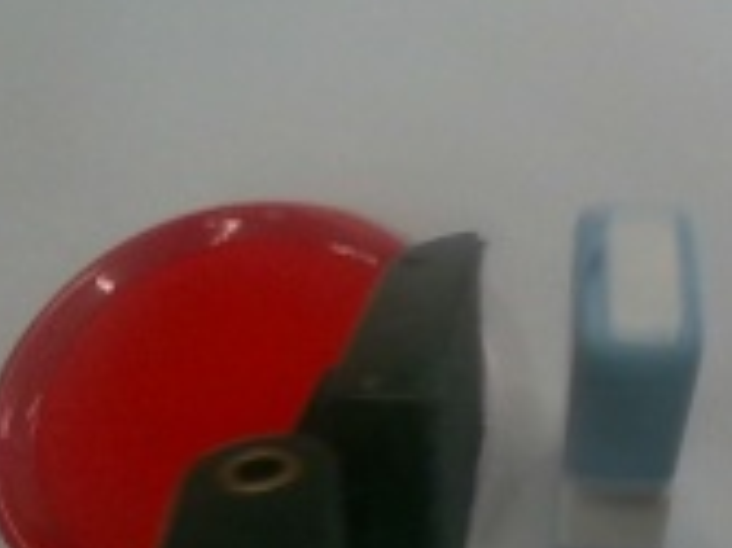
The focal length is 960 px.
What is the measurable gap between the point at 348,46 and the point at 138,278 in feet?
0.261

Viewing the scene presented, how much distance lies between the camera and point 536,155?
0.196 meters

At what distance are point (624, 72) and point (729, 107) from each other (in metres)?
0.025

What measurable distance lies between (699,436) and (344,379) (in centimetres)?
9.8

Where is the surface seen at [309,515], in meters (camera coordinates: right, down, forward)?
(-0.003, 0.016, 0.067)

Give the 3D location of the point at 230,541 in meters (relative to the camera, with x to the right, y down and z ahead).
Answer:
(-0.008, 0.017, 0.065)

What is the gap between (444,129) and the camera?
0.671ft

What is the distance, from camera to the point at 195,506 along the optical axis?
0.069 meters

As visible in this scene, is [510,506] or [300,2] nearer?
[510,506]

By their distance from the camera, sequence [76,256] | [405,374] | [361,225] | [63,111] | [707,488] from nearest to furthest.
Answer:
[405,374] → [707,488] → [361,225] → [76,256] → [63,111]

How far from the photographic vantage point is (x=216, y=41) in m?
0.231

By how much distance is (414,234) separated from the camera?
18.9 cm

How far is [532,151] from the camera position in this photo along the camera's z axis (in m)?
0.197

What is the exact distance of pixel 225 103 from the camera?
21.9cm

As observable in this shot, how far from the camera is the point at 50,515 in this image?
0.503 feet

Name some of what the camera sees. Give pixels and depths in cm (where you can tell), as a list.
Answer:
- red ink dish (181,379): 16.4 cm
- small blue stamp (633,383)

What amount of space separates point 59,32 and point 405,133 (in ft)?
0.295

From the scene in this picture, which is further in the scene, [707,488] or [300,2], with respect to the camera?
[300,2]
